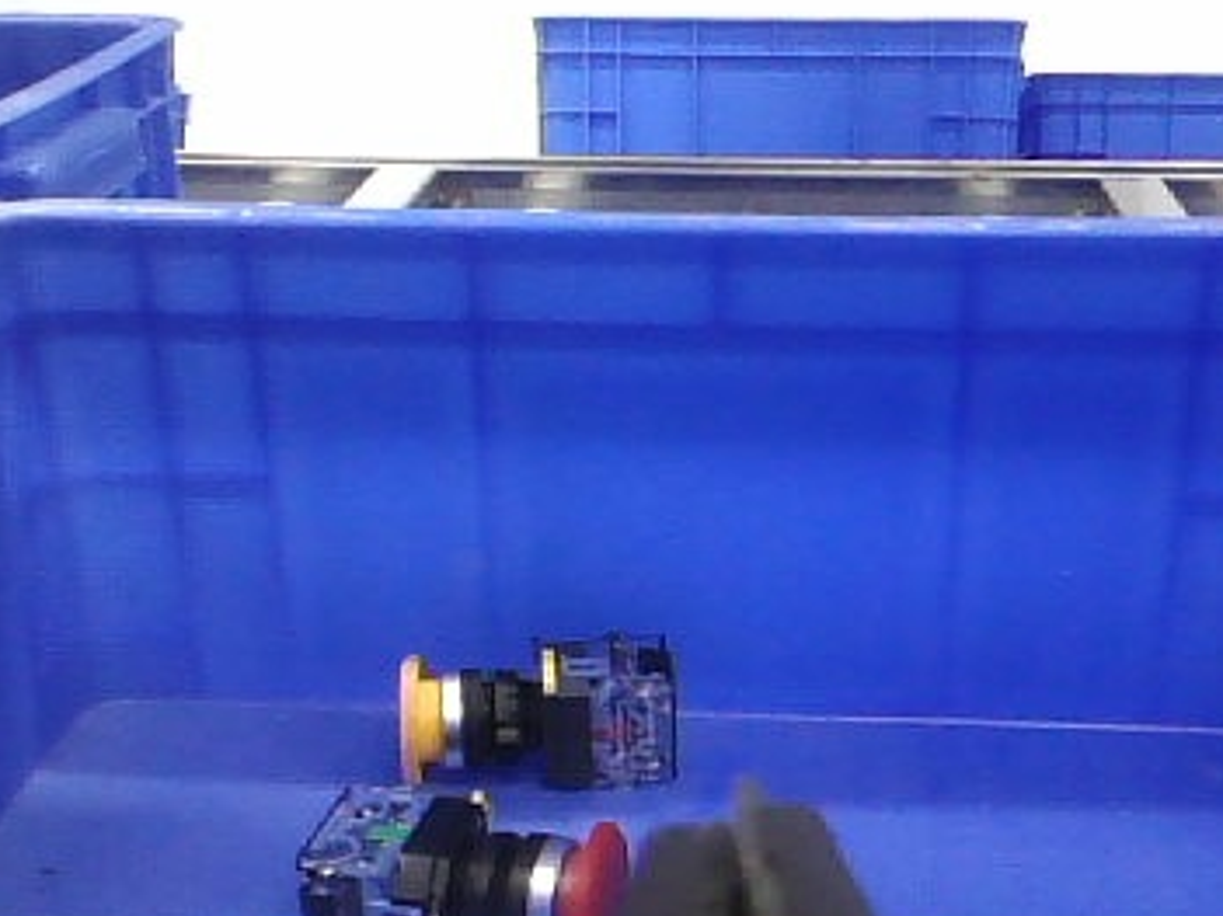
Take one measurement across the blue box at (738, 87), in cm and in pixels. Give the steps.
Actual size: about 42.2 cm
Edge pixels: (541, 86), (1018, 90)
Apparent size = sqrt((1018 - 541)^2 + (90 - 86)^2) = 477 px
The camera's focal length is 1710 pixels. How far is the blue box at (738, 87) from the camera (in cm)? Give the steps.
Depth = focal length * actual size / apparent size = 1710 * 42.2 / 477 = 151.3 cm
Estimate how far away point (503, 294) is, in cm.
48.3
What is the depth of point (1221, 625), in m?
0.513
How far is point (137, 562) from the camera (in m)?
0.521
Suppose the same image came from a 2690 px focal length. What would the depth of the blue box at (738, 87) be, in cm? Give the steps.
Depth = focal length * actual size / apparent size = 2690 * 42.2 / 477 = 238.0 cm
